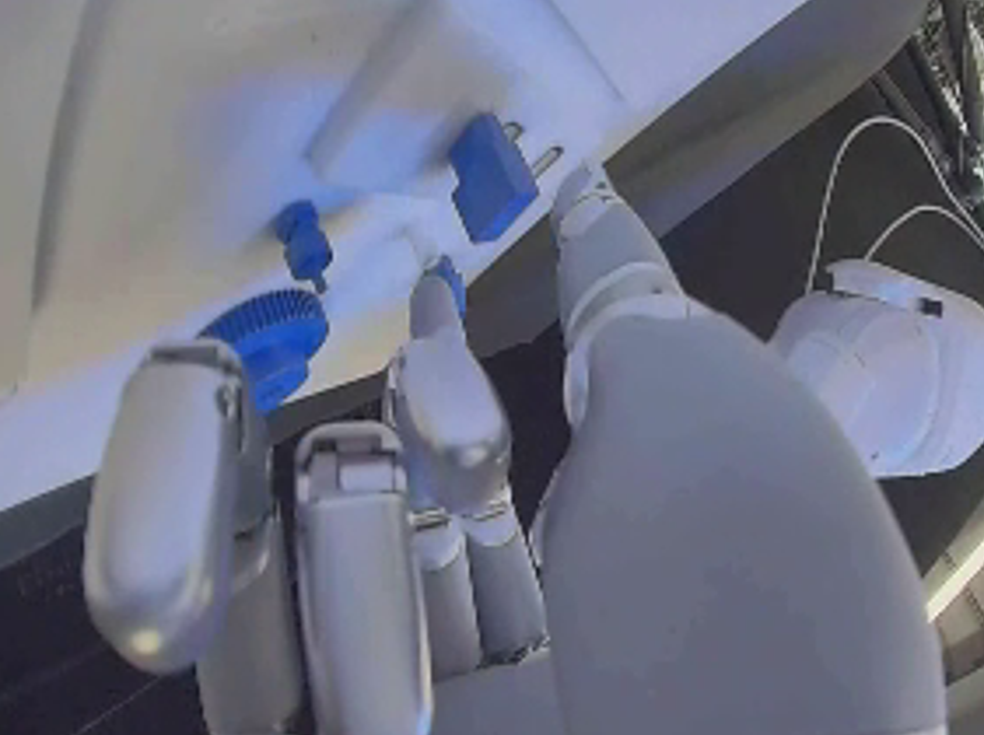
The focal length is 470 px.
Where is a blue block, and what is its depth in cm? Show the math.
Position in the image: (492, 180)
Edges: (455, 193), (524, 158)
Size in pixels = √((524 − 455)² + (193 − 158)²) = 77 px
True size ≈ 2.2 cm
Depth = focal length × true size / size in pixels = 470 × 2.2 / 77 = 13.4 cm
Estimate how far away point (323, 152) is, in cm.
10.7
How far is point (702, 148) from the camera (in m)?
0.340
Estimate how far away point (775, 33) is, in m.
0.218
